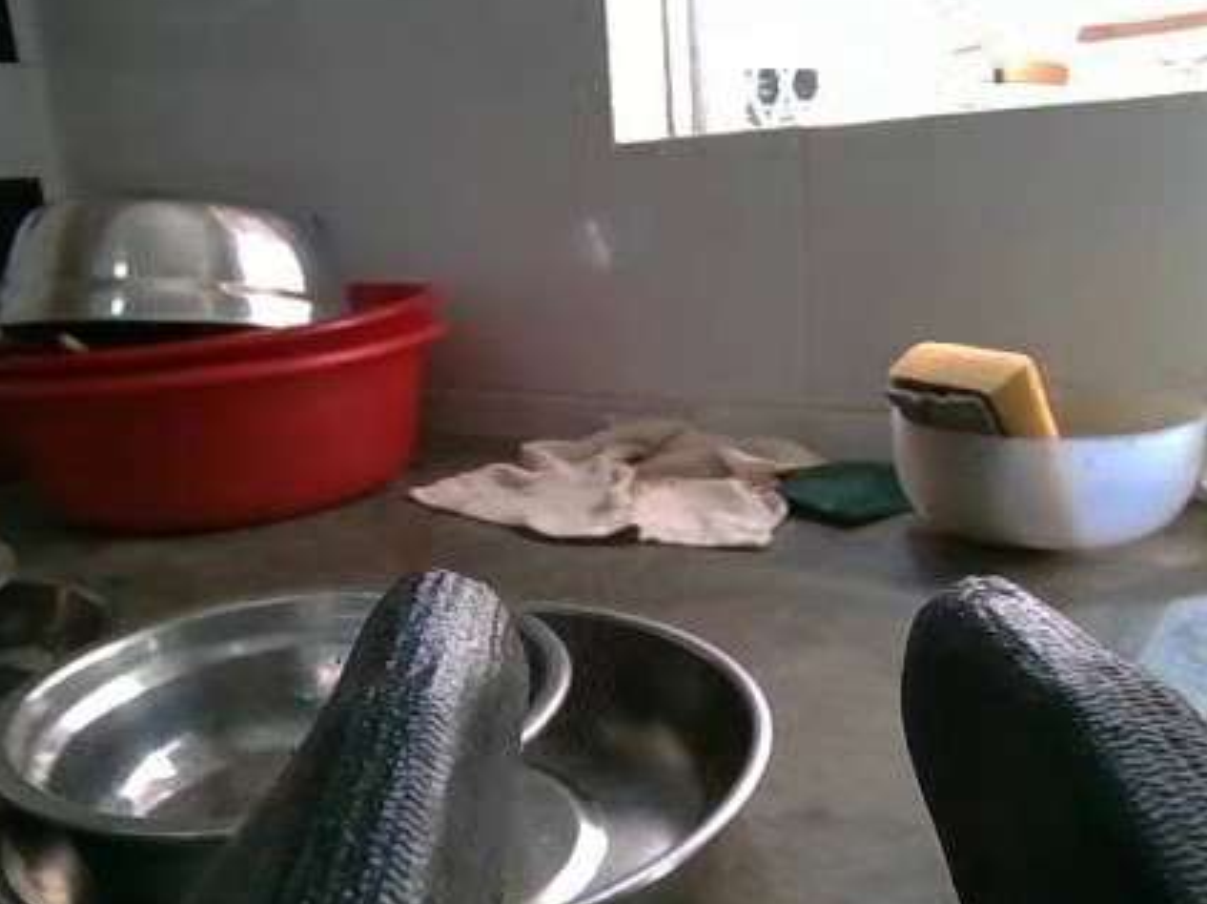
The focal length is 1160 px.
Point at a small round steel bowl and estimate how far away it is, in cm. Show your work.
Location: (110, 261)
Opposite edges: (7, 268), (336, 268)
Size in pixels = 336 - 7 = 329 px
Real size ≈ 18.0 cm
Depth = focal length · real size / size in pixels = 1160 · 18.0 / 329 = 63.5 cm
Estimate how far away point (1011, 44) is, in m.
0.76
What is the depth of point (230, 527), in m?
0.65
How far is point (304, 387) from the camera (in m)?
0.63
